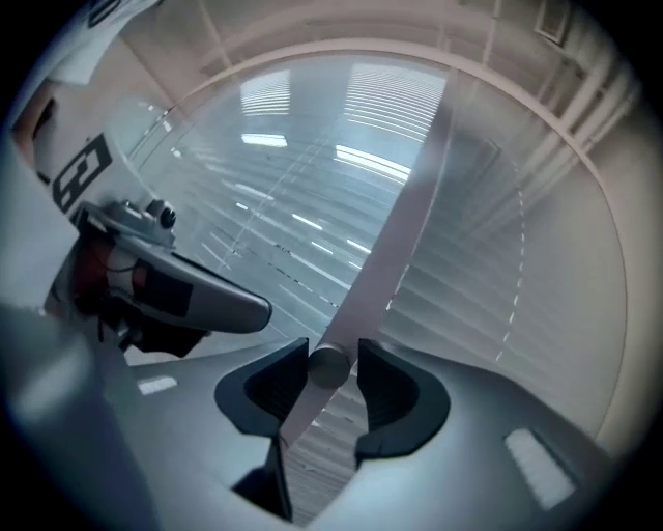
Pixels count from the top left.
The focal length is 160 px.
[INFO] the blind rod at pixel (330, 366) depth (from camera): 93 mm
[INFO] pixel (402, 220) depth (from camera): 136 mm
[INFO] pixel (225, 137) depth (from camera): 285 mm
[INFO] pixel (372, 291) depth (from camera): 120 mm
